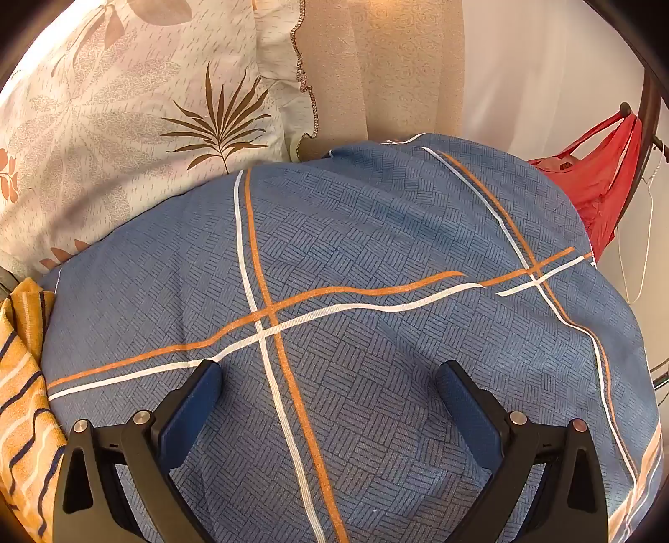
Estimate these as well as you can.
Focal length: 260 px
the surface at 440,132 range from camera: 25 cm
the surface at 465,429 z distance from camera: 7 cm
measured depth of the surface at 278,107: 18 cm
